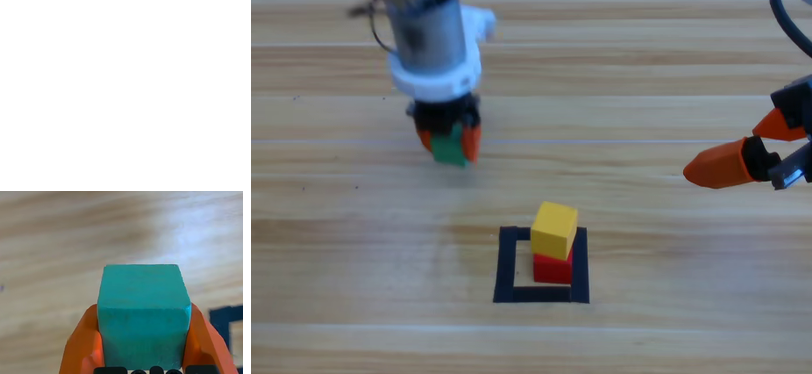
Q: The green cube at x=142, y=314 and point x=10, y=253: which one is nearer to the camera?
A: The green cube at x=142, y=314.
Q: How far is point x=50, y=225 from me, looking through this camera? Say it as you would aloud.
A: Twenty centimetres.
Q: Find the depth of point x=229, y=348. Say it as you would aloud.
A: Twenty-five centimetres.
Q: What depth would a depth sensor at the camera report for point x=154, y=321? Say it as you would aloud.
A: Ten centimetres.
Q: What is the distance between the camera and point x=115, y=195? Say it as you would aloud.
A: Nineteen centimetres.
